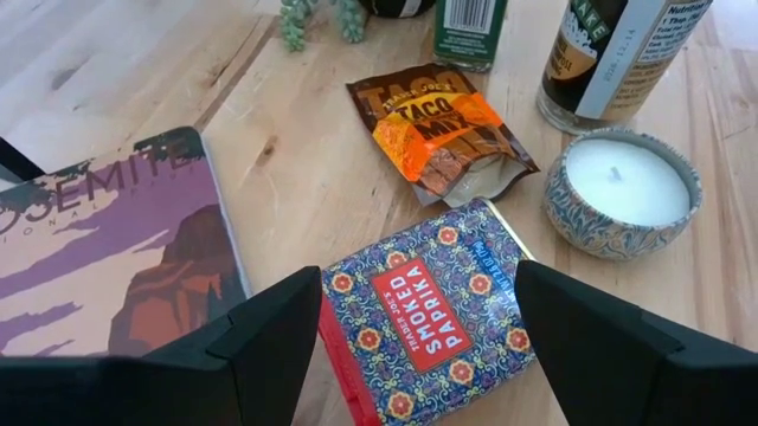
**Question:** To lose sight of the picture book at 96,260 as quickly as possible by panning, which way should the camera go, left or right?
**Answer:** Right.

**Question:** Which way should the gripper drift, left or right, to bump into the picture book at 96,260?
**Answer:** Left.

